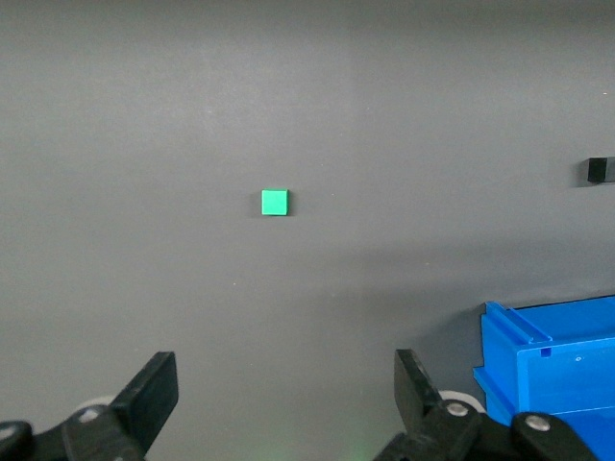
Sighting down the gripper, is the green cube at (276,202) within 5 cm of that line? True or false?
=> false
